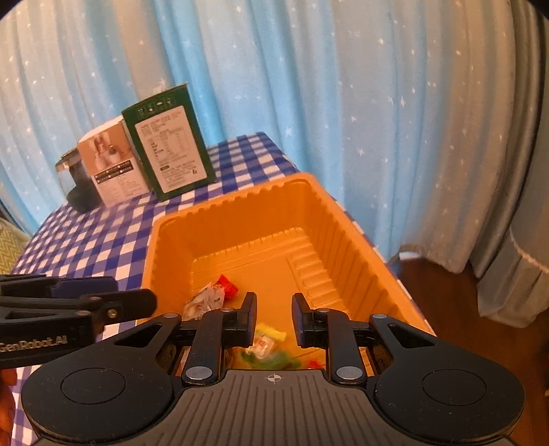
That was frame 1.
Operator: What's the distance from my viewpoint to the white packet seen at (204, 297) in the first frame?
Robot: ~23.4 cm
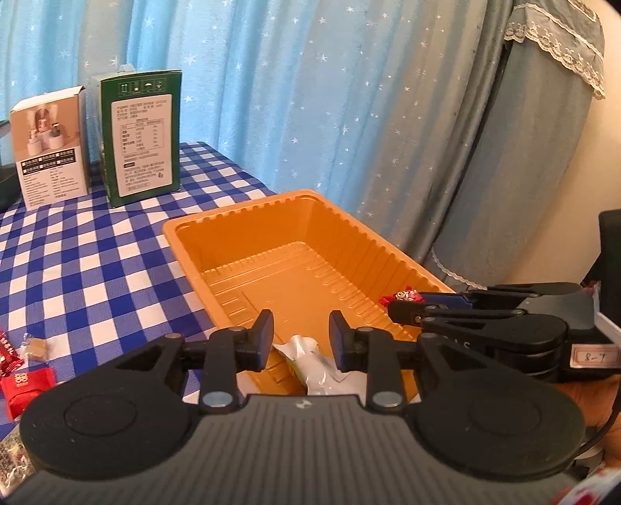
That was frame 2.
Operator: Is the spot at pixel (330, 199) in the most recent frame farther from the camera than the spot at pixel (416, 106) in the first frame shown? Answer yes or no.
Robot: Yes
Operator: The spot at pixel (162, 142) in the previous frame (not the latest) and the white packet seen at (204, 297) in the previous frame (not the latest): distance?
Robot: ~31.4 cm
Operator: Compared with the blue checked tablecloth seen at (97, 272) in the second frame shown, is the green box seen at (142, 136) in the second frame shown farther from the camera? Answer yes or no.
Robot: Yes
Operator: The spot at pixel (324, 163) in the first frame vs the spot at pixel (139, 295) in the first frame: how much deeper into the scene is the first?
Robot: ~65.4 cm
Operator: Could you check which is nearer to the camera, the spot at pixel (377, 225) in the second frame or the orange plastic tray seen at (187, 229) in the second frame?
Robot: The orange plastic tray seen at (187, 229) in the second frame
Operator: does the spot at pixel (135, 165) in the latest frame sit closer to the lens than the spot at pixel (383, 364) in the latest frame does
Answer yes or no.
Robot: No
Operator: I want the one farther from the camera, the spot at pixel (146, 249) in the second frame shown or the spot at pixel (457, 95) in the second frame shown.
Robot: The spot at pixel (457, 95) in the second frame shown
